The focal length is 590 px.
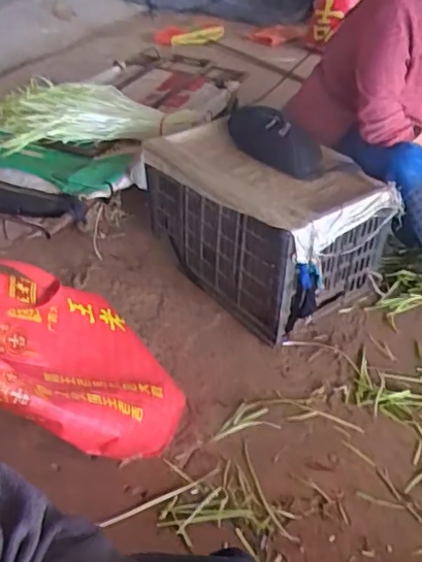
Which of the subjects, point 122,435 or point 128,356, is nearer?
point 122,435

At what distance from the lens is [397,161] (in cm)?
130.8

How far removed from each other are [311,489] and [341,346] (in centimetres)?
37.3

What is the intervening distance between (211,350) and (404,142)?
65.1 centimetres

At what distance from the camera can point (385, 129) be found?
135.7cm

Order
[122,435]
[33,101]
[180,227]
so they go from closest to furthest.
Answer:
[122,435], [180,227], [33,101]

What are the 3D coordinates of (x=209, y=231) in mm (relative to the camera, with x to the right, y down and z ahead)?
(-2, -114, 1353)

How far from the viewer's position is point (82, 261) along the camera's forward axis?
1.523m

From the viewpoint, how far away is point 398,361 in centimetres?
126.2

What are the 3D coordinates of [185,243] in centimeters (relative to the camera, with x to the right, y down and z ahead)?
(-6.4, -9.2, 145.5)

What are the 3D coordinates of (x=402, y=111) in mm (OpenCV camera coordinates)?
(456, -402, 1396)

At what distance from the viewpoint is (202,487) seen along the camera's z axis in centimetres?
101.0

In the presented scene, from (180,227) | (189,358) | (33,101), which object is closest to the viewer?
(189,358)

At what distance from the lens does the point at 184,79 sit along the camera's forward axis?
2.113m

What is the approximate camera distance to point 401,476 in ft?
3.393

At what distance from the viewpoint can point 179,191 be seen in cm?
139.9

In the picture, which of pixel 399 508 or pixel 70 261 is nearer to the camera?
pixel 399 508

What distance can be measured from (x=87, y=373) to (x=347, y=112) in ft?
3.036

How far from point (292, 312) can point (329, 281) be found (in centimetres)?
10.5

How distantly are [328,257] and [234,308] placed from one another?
266mm

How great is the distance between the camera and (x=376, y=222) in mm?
1277

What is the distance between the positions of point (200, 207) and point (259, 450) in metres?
0.562

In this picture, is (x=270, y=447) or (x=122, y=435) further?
(x=270, y=447)
